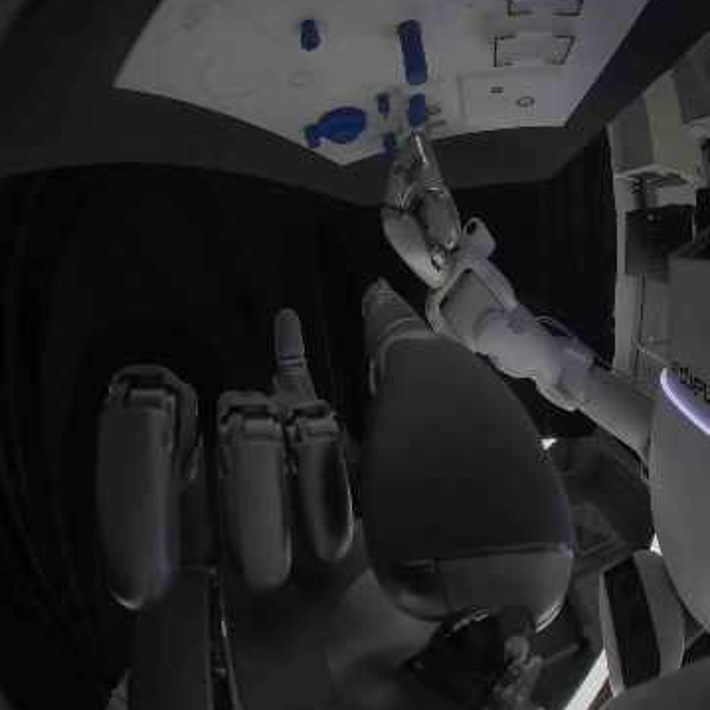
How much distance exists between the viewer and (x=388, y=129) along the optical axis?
1.080 feet

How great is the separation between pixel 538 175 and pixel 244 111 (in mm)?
672

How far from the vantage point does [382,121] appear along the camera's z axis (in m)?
0.30

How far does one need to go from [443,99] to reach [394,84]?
65mm

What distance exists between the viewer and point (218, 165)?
32.9cm

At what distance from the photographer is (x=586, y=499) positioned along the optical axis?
6.394ft

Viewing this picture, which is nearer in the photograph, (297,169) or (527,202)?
(297,169)

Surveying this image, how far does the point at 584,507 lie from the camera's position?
6.082ft

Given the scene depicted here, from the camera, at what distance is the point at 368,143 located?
36.9 cm

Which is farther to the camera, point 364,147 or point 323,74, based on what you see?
point 364,147

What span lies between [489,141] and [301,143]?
311 millimetres

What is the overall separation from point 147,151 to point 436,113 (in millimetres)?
353

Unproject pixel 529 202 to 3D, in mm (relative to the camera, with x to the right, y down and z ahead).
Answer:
(739, -526, 928)

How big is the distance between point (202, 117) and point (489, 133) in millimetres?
401

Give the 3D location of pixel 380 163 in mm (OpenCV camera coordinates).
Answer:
(49, -295, 461)

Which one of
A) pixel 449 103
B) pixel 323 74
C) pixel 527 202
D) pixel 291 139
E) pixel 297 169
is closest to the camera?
pixel 323 74

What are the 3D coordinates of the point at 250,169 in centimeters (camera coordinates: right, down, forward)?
(-17.0, -24.4, 37.7)

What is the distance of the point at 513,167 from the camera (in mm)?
488

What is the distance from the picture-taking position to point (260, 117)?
0.24m

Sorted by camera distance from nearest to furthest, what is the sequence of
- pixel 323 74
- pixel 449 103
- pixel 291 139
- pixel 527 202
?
pixel 323 74 < pixel 449 103 < pixel 291 139 < pixel 527 202

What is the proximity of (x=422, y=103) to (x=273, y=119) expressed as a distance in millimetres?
168

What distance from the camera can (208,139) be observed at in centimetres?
25.7

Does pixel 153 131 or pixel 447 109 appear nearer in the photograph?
pixel 153 131
